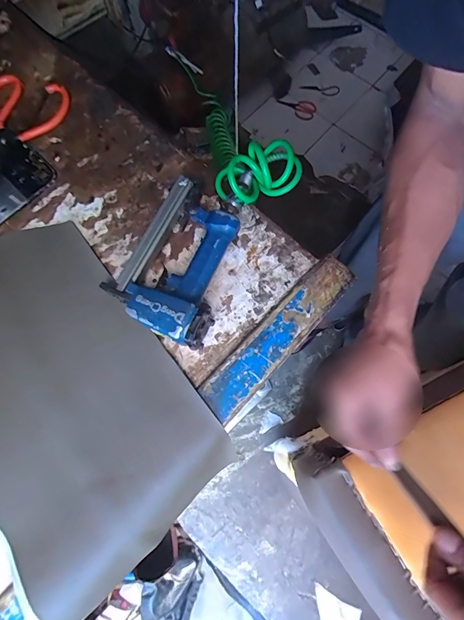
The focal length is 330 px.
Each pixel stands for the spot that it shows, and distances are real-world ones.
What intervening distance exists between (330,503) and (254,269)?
0.296 metres

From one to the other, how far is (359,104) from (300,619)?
1.851 m

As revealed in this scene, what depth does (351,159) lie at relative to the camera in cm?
135.3

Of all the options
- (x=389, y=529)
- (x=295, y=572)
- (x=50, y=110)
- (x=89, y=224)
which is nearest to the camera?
(x=389, y=529)

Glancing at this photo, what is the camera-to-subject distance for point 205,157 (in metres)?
1.161

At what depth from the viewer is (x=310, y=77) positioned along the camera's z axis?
58.20 inches

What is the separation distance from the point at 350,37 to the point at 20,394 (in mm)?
1925

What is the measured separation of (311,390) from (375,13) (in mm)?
1776

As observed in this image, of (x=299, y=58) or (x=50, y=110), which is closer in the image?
(x=50, y=110)

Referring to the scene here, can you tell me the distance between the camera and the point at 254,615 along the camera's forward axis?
3.117ft

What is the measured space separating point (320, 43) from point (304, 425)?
1.660 metres

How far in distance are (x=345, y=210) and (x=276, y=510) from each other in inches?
43.64

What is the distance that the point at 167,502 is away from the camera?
37.1 cm

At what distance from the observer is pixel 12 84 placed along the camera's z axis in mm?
496

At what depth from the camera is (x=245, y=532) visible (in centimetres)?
96.7

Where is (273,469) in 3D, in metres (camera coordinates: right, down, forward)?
(0.128, 0.492, 1.019)

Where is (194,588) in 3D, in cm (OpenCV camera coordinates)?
(-11.4, 84.7, 101.2)

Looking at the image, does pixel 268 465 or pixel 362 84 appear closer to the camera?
pixel 268 465

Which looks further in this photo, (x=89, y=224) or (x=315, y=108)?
(x=315, y=108)

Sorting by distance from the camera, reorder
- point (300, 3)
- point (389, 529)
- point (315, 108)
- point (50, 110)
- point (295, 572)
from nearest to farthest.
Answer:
point (389, 529) < point (50, 110) < point (295, 572) < point (300, 3) < point (315, 108)

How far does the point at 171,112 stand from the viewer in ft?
3.776

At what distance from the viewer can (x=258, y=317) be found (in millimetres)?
418

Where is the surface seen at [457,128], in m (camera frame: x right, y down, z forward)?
(0.215, -0.173, 0.312)
